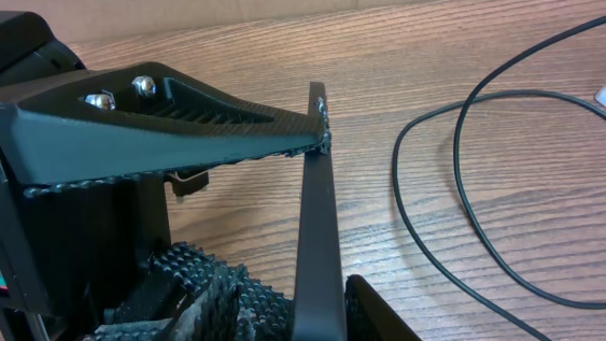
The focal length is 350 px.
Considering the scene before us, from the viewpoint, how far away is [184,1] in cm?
42.0

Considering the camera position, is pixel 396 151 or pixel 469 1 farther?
pixel 469 1

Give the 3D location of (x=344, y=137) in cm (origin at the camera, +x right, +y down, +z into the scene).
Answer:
(4.3, -3.4, 35.9)

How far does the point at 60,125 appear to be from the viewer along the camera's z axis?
0.081 metres

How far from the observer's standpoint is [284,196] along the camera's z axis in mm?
339

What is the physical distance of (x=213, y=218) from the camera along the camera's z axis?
0.337 m

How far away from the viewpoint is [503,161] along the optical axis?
32.8 cm

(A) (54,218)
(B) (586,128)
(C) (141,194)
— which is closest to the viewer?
(A) (54,218)

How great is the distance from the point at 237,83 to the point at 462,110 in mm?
246

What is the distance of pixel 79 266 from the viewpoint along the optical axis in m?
0.116

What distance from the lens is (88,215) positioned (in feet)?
0.392

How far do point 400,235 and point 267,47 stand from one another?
0.889ft

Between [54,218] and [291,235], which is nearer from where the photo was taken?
[54,218]

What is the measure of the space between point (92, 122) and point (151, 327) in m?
0.087

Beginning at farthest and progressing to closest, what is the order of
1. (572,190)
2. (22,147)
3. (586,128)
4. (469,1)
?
1. (469,1)
2. (586,128)
3. (572,190)
4. (22,147)

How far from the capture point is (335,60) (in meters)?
0.404

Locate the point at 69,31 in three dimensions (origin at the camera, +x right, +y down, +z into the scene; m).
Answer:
(-0.311, -0.185, 0.452)

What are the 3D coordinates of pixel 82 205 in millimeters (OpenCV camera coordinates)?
(-74, 12, 115)

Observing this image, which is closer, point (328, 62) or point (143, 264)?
point (143, 264)

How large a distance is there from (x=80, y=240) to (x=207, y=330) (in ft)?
0.245

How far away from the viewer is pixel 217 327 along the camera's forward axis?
73 mm

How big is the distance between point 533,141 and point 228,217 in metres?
0.299

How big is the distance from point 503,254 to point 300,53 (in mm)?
296
